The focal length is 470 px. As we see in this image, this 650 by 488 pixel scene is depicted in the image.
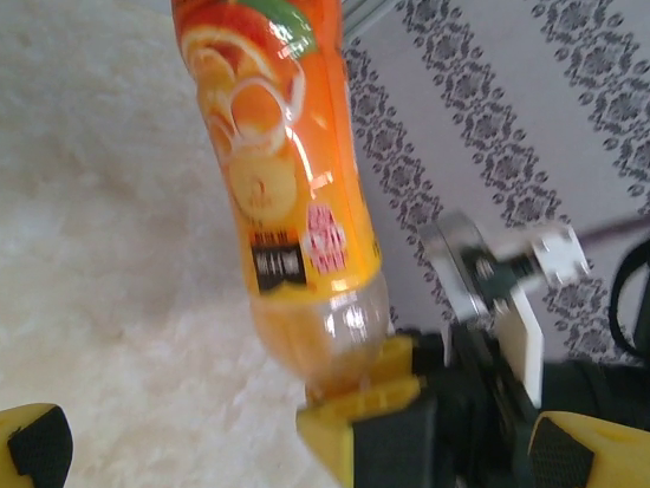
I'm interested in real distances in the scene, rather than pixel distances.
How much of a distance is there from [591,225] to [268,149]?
0.523 meters

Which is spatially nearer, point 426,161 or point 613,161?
point 613,161

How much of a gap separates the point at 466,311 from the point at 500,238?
0.033 meters

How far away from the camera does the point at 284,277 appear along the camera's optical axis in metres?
0.182

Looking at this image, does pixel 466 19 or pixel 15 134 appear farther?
pixel 466 19

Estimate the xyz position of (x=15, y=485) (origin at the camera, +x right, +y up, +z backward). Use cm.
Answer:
(-5.2, -4.1, -7.3)

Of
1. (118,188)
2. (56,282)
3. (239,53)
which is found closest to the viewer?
(239,53)

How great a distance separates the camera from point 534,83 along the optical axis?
0.581m

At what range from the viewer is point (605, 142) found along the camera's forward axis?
55.0 centimetres

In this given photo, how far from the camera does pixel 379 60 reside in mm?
682

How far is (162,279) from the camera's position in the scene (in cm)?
37.8

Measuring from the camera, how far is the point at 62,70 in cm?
38.7

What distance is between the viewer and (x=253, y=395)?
400 mm

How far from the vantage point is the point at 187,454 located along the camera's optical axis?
12.94 inches

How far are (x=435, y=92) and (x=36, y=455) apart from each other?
649 mm

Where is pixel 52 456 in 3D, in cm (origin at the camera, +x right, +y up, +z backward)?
(-5.3, -4.1, -8.4)

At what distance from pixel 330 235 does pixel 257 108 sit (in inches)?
2.11

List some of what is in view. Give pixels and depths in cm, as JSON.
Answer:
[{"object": "orange bottle", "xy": [268, 151], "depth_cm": 16.4}]
